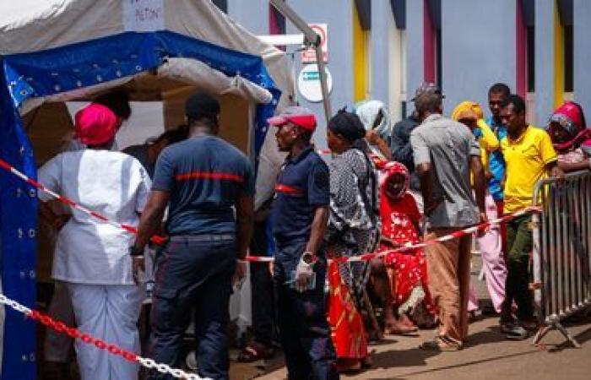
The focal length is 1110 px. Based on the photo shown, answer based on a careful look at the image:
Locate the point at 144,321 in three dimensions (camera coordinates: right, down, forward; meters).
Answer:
(-1.06, 0.93, 7.80)

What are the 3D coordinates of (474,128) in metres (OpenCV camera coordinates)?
(1.52, -0.52, 9.41)

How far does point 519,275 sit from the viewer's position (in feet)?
28.0

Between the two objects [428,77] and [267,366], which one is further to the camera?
[428,77]

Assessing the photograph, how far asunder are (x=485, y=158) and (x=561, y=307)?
167cm

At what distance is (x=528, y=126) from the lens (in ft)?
28.3

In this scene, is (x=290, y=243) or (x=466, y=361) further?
(x=466, y=361)

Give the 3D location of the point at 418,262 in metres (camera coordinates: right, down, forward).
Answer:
(1.02, 0.60, 9.18)

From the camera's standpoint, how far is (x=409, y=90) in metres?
15.9

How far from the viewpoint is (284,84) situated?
8.80 m

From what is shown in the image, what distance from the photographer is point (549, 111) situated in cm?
1497

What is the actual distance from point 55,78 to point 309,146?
60.5 inches

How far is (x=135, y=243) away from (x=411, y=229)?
363 cm

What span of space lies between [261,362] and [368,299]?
3.77 feet

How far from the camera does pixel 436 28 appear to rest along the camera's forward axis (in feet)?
52.4

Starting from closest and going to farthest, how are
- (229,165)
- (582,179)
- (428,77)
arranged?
1. (229,165)
2. (582,179)
3. (428,77)

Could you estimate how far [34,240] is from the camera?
626 centimetres

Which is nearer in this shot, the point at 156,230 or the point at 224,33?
the point at 156,230

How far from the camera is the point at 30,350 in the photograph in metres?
6.23

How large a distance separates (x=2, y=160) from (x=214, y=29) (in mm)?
2071

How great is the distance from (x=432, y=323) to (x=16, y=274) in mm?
4035

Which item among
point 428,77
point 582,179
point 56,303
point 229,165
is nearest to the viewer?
point 229,165

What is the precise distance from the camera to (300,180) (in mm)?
6496
